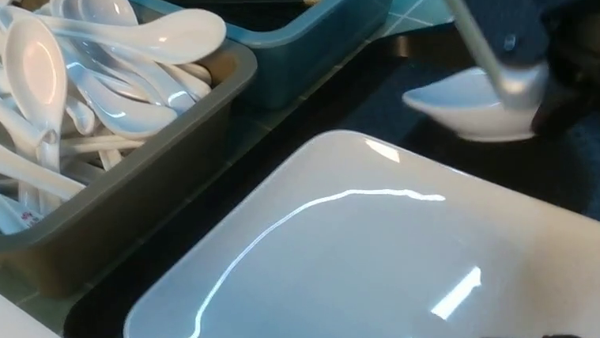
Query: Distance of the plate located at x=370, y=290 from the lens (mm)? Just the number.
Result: 435
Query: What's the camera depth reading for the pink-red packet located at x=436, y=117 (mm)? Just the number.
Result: pink-red packet not found
